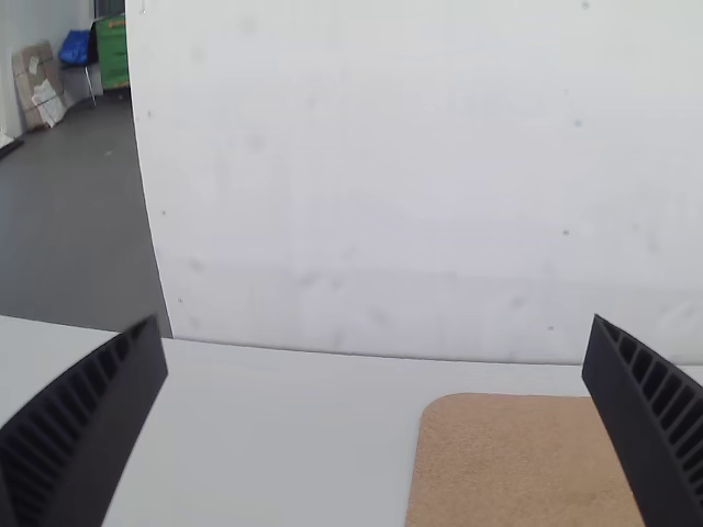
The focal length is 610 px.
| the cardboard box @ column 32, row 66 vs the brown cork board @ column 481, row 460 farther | The cardboard box |
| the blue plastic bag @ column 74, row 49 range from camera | 139.6 inches |
